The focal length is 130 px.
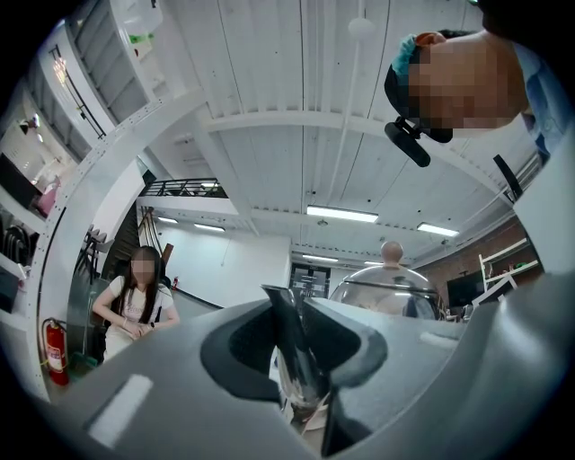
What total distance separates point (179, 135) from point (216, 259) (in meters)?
5.864

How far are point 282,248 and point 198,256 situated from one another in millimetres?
2750

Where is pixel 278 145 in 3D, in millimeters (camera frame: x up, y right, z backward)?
(1165, -168, -1654)

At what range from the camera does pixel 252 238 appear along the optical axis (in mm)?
4138

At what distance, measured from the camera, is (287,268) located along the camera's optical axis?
13.156ft

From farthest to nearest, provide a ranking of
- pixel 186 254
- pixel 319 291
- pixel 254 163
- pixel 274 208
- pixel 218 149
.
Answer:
pixel 319 291, pixel 186 254, pixel 274 208, pixel 254 163, pixel 218 149

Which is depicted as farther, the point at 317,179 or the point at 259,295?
the point at 259,295

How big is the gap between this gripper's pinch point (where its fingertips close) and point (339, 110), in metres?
1.760

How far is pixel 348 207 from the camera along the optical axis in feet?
8.290

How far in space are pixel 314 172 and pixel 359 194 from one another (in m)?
0.889

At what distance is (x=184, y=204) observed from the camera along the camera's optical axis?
11.076ft

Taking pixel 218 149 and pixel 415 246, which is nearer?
pixel 218 149

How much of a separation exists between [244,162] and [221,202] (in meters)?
1.702

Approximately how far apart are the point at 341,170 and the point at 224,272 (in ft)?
12.679

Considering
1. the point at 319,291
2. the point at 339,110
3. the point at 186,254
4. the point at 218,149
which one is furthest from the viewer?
the point at 319,291

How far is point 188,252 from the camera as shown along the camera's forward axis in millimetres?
3897

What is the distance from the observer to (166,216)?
4.066 metres

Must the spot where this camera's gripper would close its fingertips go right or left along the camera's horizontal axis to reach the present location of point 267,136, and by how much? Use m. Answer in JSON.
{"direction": "left", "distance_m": 0.309}

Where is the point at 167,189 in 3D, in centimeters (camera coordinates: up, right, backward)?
(166.7, -474.3, -407.6)

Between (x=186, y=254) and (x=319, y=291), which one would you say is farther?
(x=319, y=291)

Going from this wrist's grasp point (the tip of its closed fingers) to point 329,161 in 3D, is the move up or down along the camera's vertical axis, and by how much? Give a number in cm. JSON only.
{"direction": "up", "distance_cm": 103.7}

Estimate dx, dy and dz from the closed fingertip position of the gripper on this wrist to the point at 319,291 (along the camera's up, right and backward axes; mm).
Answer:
(-2174, 1073, -4697)

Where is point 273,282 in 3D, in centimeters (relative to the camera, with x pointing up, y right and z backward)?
(-137.5, -46.1, -356.6)

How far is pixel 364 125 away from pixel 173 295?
556.3cm

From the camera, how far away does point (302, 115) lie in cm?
114.3

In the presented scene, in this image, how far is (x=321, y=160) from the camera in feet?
5.686

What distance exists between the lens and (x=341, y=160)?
65.54 inches
